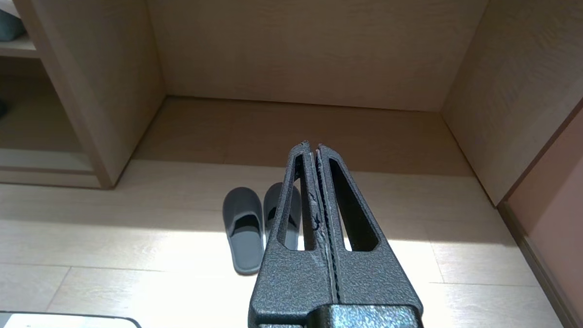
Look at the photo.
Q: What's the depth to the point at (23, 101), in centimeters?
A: Around 110.3 centimeters.
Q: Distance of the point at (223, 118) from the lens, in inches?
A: Around 48.0 inches.
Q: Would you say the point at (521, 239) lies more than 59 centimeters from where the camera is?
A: Yes.
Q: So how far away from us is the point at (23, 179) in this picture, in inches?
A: Around 35.9 inches.
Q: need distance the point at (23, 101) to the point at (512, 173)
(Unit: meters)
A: Around 1.625 meters.
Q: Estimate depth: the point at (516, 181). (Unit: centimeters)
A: Around 88.2 centimeters.
